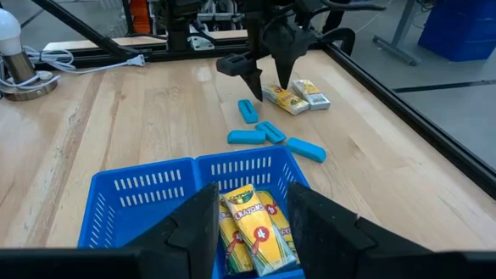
Please report the distance between the fingertips and the blue tray at 153,182.
A: 452 millimetres
B: 237 millimetres
C: 125 millimetres
Answer: B
